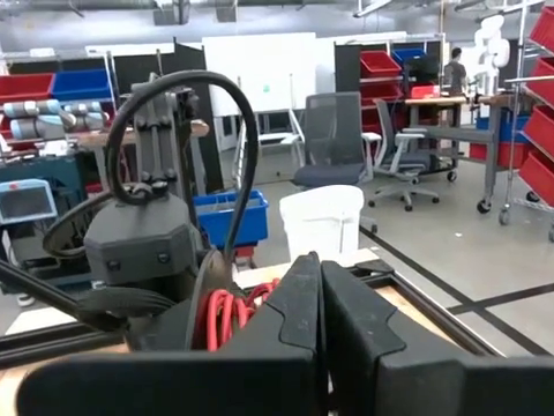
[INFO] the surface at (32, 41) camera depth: 4.69 m.
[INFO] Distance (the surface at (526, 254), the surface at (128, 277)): 2.86 m.
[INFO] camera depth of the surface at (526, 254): 2.46 m.
